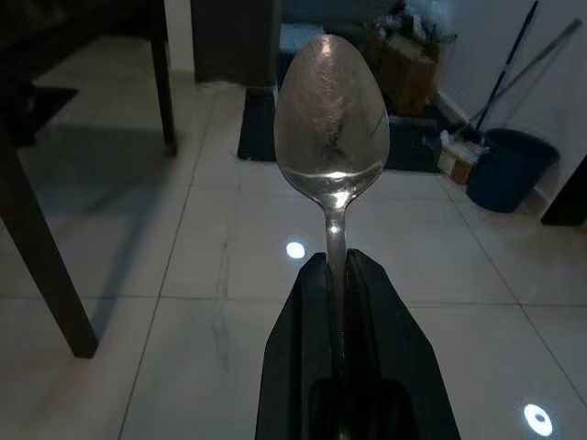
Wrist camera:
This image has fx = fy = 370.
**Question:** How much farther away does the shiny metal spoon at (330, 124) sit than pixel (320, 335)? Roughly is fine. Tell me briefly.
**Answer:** 2 in, approximately.

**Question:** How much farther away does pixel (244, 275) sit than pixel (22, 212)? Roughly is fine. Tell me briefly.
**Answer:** 20 in, approximately.

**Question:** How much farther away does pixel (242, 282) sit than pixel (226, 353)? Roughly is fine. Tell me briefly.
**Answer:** 7 in, approximately.

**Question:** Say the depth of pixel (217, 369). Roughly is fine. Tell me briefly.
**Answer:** Depth: 35 in.

